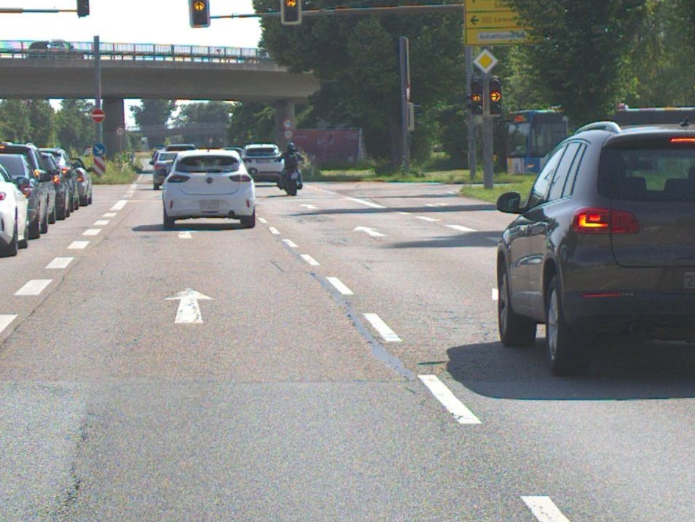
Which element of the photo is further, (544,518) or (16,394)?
(16,394)

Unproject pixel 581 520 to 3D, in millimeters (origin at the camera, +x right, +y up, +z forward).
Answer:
(965, -1062, 10503)

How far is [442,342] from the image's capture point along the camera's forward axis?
20219 mm

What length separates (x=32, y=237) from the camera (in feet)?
114

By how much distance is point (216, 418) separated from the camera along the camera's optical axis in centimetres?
1439

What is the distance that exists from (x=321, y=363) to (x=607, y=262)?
330 cm

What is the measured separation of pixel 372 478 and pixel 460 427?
86.0 inches

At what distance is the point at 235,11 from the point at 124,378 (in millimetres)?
62599

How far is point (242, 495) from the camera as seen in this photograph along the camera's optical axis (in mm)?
11142

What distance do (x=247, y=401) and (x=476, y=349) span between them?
4537 millimetres

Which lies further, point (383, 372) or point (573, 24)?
point (573, 24)

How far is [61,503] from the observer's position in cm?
1088

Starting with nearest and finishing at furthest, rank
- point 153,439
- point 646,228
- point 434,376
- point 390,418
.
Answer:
point 153,439 → point 390,418 → point 646,228 → point 434,376

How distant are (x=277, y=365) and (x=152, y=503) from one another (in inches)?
275

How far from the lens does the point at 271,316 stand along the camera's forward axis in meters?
22.7

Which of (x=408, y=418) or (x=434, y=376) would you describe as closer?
(x=408, y=418)

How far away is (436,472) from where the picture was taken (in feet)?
39.6

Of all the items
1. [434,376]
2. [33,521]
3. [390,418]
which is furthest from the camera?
[434,376]

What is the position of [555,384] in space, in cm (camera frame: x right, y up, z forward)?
(136, -80, 1666)

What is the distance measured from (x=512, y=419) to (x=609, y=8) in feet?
168

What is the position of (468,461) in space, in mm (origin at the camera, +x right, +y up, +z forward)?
(594, -979, 12441)

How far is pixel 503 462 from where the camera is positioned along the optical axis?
12515 millimetres

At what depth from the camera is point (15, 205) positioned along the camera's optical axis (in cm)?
3438
